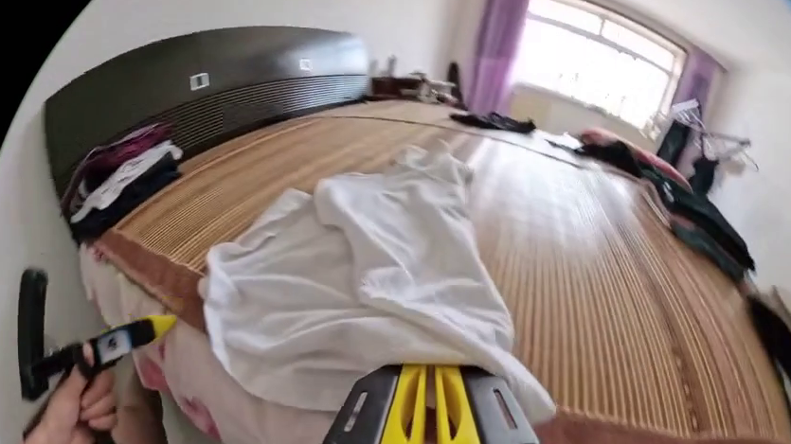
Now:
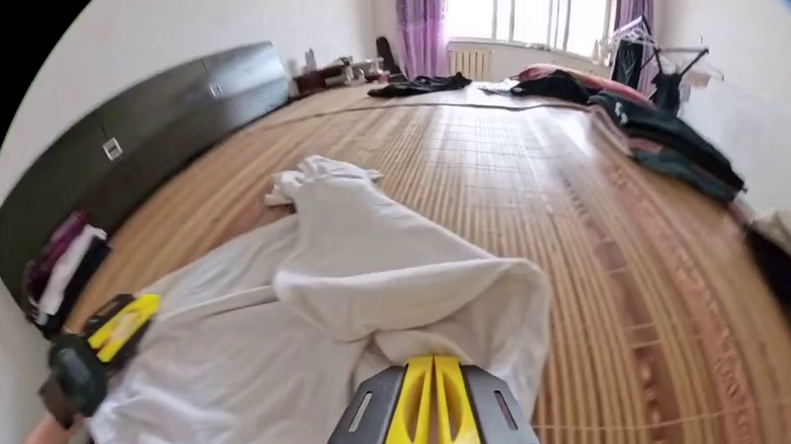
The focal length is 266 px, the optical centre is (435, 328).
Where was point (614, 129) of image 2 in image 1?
[659, 203]
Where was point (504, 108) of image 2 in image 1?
[565, 162]
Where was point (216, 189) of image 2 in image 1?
[318, 153]
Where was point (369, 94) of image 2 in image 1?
[451, 116]
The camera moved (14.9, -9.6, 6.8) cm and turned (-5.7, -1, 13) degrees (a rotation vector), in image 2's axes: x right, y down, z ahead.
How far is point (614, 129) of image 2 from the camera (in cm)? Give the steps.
In image 1: (659, 203)
Lens distortion: too large to triangulate
Estimated depth ≈ 48.6 cm
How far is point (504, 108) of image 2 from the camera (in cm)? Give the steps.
In image 1: (565, 162)
Lens distortion: too large to triangulate
Estimated depth ≈ 73.1 cm
